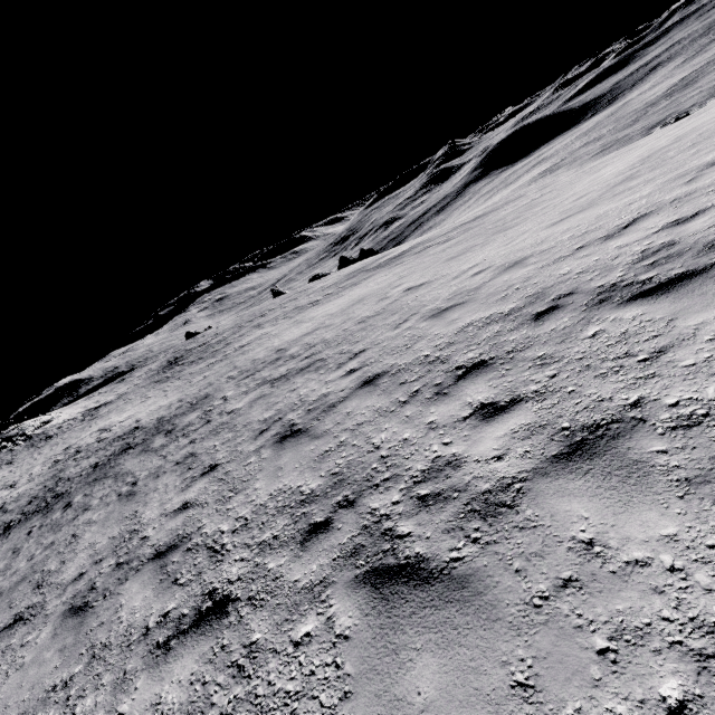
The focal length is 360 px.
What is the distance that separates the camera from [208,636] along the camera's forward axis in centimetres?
349

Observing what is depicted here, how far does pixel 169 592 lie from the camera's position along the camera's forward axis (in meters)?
4.51

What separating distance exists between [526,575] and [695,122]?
14105mm

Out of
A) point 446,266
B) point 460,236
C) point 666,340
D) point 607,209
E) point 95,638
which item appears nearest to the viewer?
point 666,340

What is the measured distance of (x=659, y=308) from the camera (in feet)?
12.0

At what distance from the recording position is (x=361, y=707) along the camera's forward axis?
2201mm

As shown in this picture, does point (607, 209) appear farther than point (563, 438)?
Yes

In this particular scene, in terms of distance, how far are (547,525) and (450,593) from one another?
81 cm

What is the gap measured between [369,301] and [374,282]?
420 centimetres

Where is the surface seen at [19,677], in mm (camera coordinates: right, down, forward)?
(-4546, 4305, 4809)

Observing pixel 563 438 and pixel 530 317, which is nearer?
pixel 563 438

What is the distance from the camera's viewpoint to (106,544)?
721 centimetres

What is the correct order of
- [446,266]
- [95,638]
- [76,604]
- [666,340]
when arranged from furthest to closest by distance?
[446,266], [76,604], [95,638], [666,340]

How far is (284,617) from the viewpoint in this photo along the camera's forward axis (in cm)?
317

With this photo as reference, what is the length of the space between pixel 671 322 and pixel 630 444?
160 centimetres

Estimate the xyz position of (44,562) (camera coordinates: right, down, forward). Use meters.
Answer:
(-7.34, 4.80, 8.38)

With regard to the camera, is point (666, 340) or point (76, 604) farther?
point (76, 604)

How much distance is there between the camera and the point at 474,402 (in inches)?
166

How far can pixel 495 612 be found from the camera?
218 cm

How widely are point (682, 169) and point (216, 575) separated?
1056cm

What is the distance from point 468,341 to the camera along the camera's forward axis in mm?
5652

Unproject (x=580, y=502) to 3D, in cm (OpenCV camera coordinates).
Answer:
(151, 98, 243)

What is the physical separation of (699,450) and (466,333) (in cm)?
385
